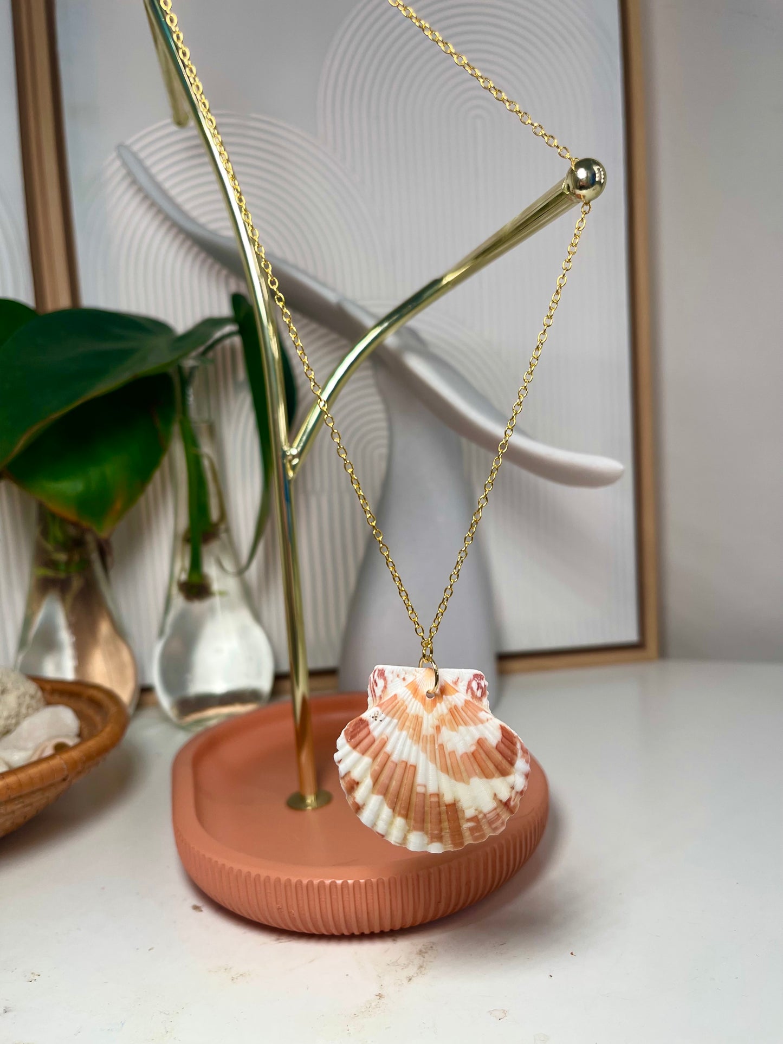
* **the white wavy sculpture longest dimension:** 319 mm
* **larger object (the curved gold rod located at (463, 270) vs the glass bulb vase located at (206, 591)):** the glass bulb vase
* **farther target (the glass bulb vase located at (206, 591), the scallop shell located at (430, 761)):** the glass bulb vase
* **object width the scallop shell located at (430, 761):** 59 mm
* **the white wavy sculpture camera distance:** 577 mm
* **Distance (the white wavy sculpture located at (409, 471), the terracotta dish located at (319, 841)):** 198 mm
